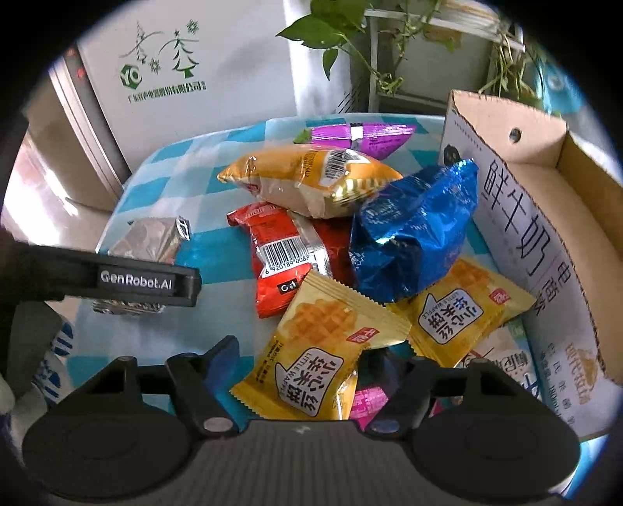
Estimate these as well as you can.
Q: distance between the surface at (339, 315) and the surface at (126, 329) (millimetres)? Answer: Around 157 mm
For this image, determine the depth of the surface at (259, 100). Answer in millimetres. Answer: Around 375 mm
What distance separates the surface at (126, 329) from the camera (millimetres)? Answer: Around 182 mm
